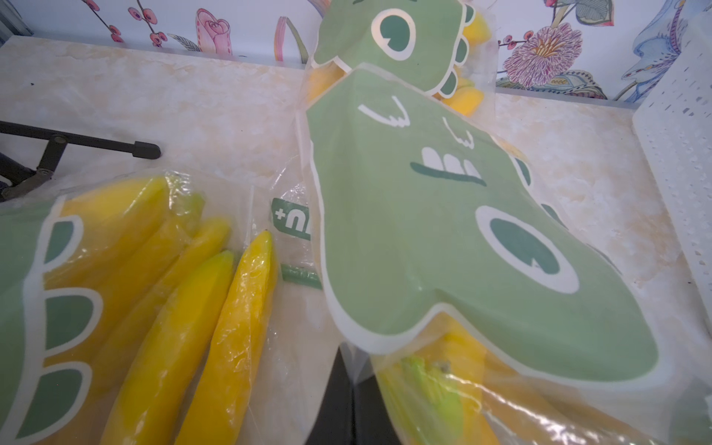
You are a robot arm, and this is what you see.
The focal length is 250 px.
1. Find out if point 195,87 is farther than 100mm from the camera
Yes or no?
yes
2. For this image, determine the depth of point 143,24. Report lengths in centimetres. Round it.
34cm
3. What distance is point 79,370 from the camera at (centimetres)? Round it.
11cm
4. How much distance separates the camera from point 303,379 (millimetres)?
190mm
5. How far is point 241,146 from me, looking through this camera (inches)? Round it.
11in
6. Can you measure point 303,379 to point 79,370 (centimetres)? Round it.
13cm
